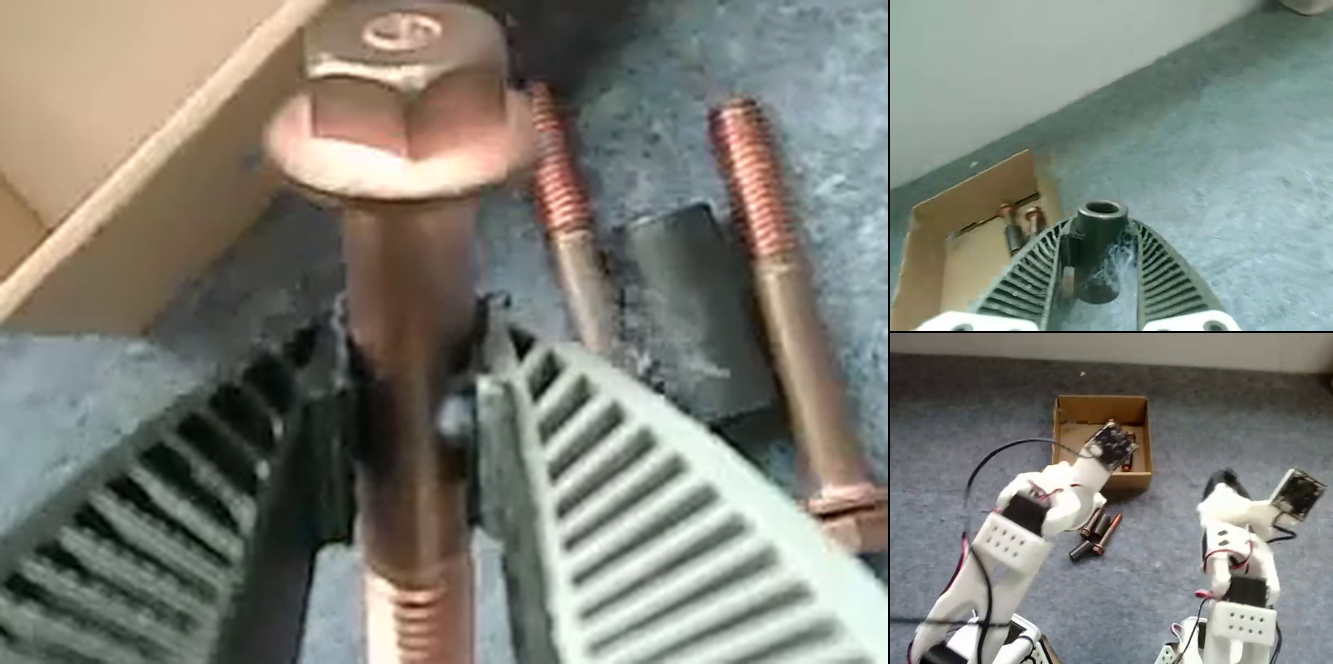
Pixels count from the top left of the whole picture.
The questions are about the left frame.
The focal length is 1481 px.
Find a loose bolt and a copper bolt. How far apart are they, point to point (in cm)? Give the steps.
Loose bolt: at (784, 310), depth ≈ 23.4 cm
Copper bolt: at (396, 116), depth ≈ 11.1 cm
Offset in the image plane ≈ 6.4 cm
Depth offset = 23.4 − 11.1 = 12.3 cm
Straight-line distance = √(offset in the image plane² + depth offset²) = √(6.4² + 12.3²) = 13.9 cm
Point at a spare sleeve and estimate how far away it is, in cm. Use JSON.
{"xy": [692, 310], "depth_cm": 23.2}
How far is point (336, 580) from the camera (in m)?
0.253
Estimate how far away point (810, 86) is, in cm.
24.8
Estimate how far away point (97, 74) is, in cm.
27.4
